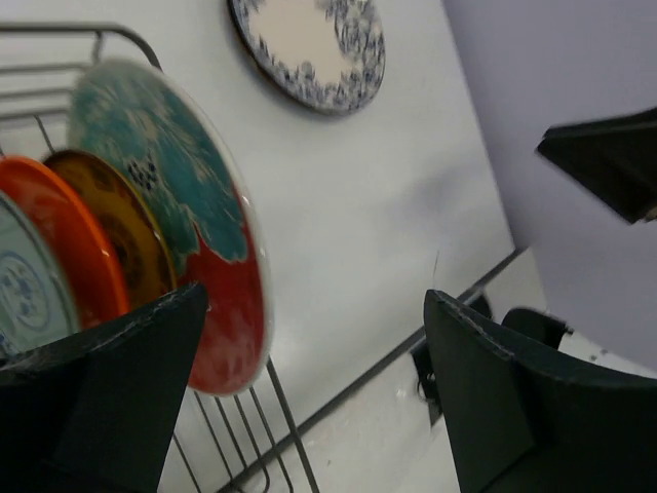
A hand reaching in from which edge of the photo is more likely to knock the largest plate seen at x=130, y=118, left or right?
left

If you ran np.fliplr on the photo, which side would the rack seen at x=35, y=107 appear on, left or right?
right

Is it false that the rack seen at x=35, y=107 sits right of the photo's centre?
yes

